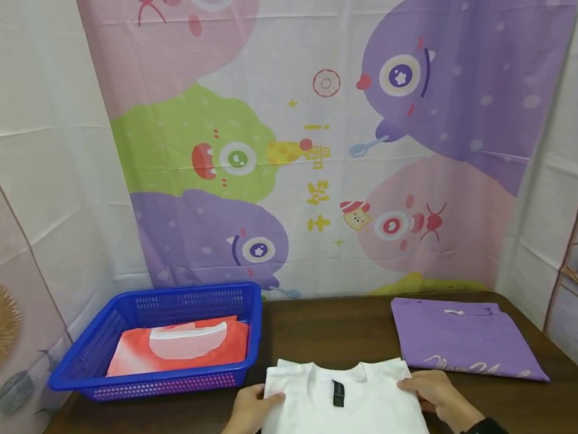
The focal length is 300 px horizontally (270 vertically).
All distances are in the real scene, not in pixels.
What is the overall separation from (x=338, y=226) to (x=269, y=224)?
174 mm

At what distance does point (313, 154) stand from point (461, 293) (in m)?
0.62

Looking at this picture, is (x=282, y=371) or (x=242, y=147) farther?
(x=242, y=147)

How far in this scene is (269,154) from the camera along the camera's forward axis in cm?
67.5

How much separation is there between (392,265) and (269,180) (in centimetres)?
42.3

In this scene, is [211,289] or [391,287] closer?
[211,289]

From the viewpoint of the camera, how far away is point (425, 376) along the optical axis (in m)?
0.49

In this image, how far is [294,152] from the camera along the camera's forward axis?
0.67 m

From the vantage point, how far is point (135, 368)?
623 millimetres

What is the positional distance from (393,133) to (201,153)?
1.380ft

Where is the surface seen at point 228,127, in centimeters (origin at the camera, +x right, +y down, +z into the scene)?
(-12.8, -21.1, 64.8)

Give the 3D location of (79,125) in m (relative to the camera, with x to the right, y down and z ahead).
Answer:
(-0.402, -0.195, 0.606)

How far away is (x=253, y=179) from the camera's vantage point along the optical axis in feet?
2.31

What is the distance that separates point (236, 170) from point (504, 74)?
1.971 ft

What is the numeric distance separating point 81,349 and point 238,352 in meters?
0.29

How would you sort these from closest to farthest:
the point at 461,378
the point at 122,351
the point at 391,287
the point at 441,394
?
1. the point at 441,394
2. the point at 461,378
3. the point at 122,351
4. the point at 391,287

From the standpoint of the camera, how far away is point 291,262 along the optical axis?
0.81m

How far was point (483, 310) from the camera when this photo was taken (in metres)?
0.72

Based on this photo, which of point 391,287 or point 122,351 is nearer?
point 122,351

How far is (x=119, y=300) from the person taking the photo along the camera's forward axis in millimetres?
717

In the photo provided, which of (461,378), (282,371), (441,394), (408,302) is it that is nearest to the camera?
(441,394)

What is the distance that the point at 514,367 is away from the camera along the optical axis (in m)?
0.56

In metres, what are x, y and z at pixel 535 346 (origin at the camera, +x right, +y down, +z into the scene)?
(0.541, 0.315, 0.637)
